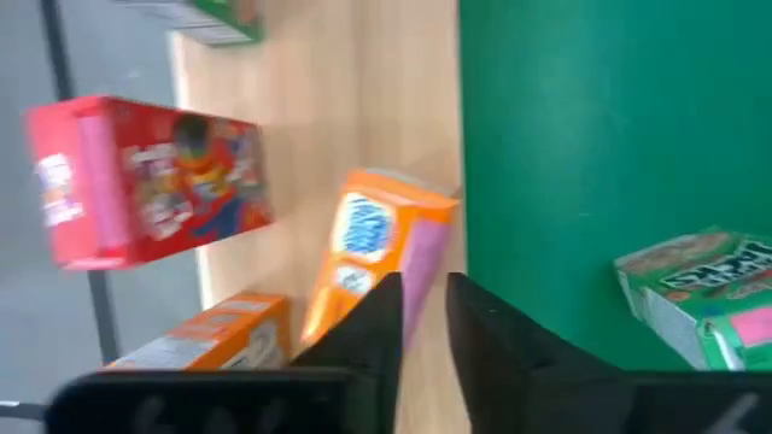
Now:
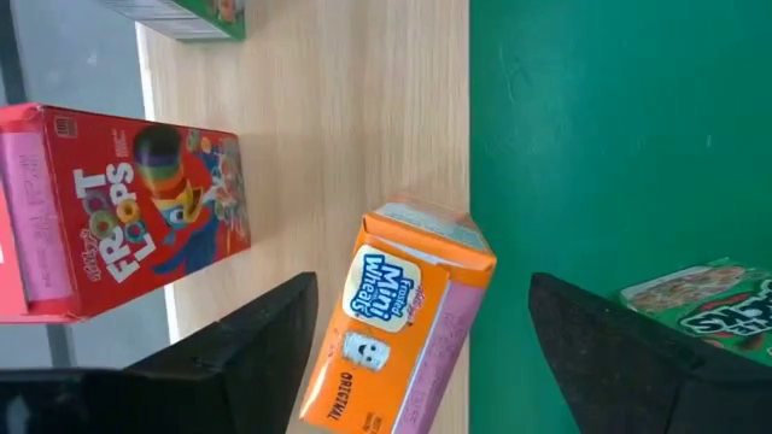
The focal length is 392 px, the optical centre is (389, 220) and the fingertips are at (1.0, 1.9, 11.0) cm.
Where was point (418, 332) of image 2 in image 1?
[394, 260]
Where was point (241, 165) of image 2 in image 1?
[262, 152]
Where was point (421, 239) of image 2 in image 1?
[395, 186]
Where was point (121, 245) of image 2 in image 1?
[166, 209]
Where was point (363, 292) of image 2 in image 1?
[349, 231]
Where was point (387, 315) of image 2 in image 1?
[369, 249]
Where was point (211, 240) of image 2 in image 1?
[237, 213]
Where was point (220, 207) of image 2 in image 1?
[244, 186]
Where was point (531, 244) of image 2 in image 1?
[530, 222]
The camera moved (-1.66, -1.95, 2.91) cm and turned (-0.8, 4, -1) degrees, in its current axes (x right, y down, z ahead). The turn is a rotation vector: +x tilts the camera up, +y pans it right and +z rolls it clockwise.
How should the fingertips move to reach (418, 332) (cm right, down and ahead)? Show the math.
Same point in image 1: (394, 260)
Lens distortion: small
Without the rotation = (394, 260) rotated by (0.8, -4, 1) degrees = (366, 254)
Parallax in y = 254 - 332 = -78 px
Pixels from centre = 254 - 220 = 34 px
Depth = (focal length × move down - pixels from centre × move ahead) / parallax = (392 × (-1.95) - 34 × 2.91) / (-78) = (-764.4 - 98.94) / (-78) = -863.34 / (-78) = 11.1 cm
Right of the camera = (x - centre x) × depth / focal length = (418 - 389) × 11.1 / 392 = 0.8 cm
Down from the camera = (y - centre y) × depth / focal length = (332 - 220) × 11.1 / 392 = 3.2 cm
Offset = (right, down, depth) - fingertips = (0.8, 3.2, 11.1) - (1.0, 1.9, 11.0) = (-0.2, 1.3, 0.1) cm
Would closing now pinch that exact spot? maybe
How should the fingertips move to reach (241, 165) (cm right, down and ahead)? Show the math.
Same point in image 1: (262, 152)
Lens distortion: small
Without the rotation = (262, 152) rotated by (0.8, -4, 1) degrees = (232, 142)
Parallax in y = 142 - 165 = -23 px
Pixels from centre = 142 - 220 = -78 px
Depth = (focal length × move down - pixels from centre × move ahead) / parallax = (392 × (-1.95) - (-78) × 2.91) / (-23) = (-764.4 - (-226.98)) / (-23) = -537.42 / (-23) = 23.4 cm
Right of the camera = (x - centre x) × depth / focal length = (241 - 389) × 23.4 / 392 = -8.8 cm
Down from the camera = (y - centre y) × depth / focal length = (165 - 220) × 23.4 / 392 = -3.3 cm
Offset = (right, down, depth) - fingertips = (-8.8, -3.3, 23.4) - (1.0, 1.9, 11.0) = (-9.8, -5.2, 12.4) cm
Would closing now pinch that exact spot? no
